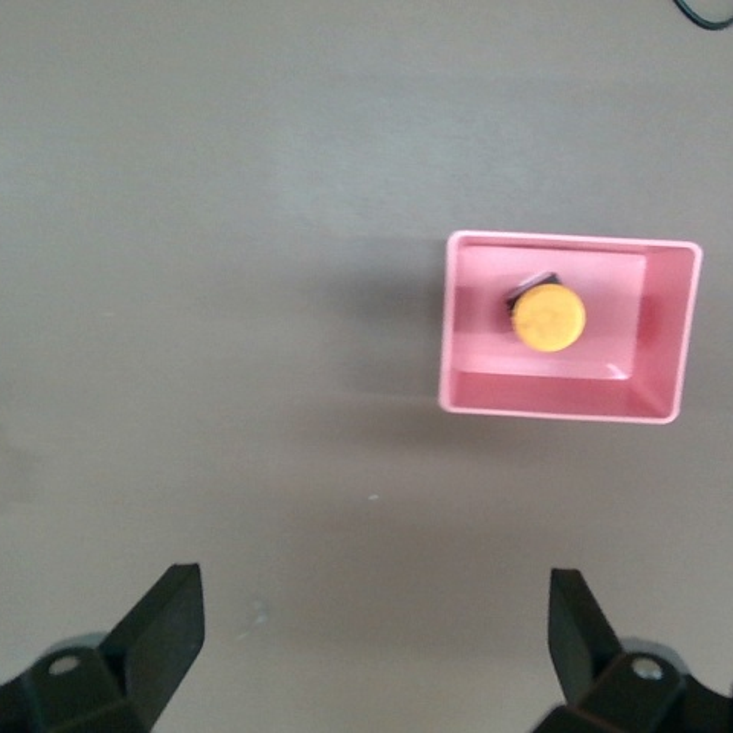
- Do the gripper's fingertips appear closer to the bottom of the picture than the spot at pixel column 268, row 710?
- No.
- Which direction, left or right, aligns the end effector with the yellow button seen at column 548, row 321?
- The yellow button seen at column 548, row 321? right.
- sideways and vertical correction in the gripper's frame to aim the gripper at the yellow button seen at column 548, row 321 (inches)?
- Shift 3.4 inches right and 2.6 inches up.
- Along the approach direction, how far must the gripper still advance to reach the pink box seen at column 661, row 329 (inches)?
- Approx. 8.8 inches.
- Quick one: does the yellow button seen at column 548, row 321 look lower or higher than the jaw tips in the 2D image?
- The yellow button seen at column 548, row 321 is higher in the 2D image.
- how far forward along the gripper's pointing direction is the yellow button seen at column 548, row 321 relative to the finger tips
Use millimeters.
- 183 millimeters along the approach axis.
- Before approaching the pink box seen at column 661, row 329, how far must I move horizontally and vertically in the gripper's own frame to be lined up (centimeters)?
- You'd move 16.9 centimeters right and 6.0 centimeters up.
